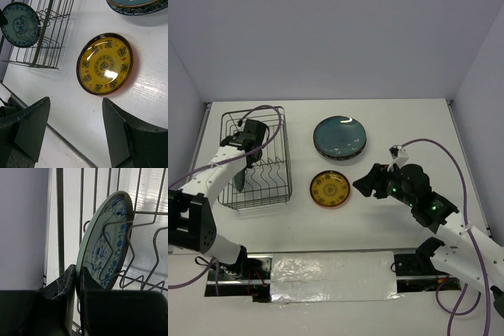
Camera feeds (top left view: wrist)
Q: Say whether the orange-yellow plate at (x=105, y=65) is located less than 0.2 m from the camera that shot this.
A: No.
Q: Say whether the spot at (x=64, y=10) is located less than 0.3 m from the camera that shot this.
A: No.
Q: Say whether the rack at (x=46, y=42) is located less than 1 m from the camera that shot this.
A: Yes.
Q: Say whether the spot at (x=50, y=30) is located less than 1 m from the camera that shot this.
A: Yes.
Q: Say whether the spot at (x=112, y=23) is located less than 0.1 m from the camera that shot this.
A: No.
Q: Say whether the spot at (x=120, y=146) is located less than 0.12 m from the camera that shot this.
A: Yes.
